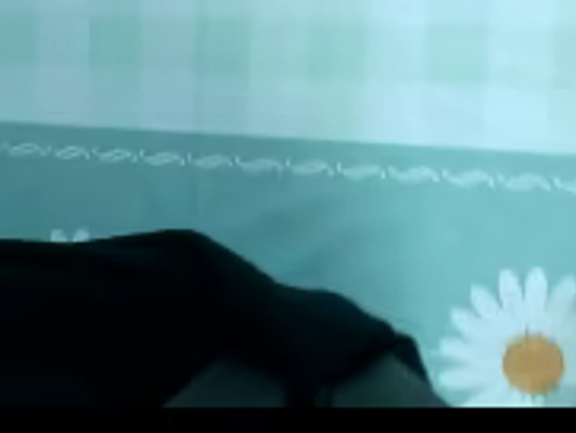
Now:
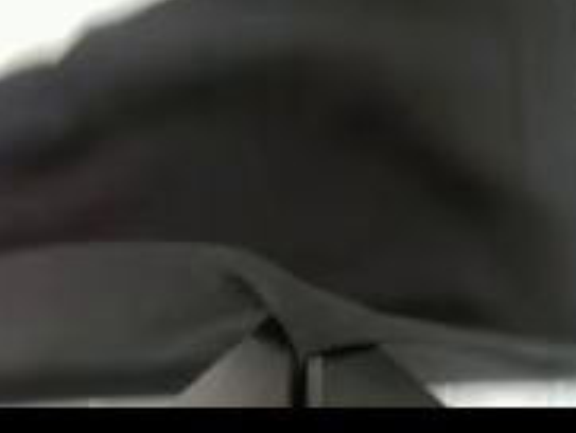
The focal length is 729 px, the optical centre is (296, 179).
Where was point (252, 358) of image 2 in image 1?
on the gripper
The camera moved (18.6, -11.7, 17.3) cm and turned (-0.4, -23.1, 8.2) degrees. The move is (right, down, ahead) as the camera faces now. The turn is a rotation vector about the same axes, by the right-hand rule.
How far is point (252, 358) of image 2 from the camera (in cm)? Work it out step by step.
Same point in image 1: it moves with the camera, so can't triangulate
Depth by eye ≈ 15.2 cm
